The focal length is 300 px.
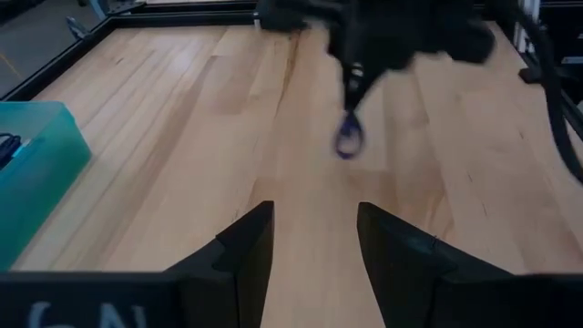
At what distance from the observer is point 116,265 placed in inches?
10.15

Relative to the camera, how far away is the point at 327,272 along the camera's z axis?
23.9cm

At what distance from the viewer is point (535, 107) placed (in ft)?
1.158

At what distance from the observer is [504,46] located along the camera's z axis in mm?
450

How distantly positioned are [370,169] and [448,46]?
13.2 cm

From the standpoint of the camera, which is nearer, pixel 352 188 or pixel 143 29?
pixel 352 188

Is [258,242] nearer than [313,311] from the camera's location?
Yes

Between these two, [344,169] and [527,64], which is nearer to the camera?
[344,169]

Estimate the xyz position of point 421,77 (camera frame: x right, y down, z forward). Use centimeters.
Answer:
(17.8, -12.5, 41.0)

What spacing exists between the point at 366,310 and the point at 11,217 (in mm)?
314

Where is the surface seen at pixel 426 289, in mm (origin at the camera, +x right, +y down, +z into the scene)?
(29, 26, 63)

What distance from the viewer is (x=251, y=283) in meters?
0.070

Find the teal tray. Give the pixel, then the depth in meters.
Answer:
[36, 173], 0.279 meters

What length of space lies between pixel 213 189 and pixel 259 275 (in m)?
0.237

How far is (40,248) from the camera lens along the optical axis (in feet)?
0.912

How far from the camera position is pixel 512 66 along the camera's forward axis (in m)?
0.415

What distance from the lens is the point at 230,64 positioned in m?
0.471

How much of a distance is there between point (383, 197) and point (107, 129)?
35.3 cm
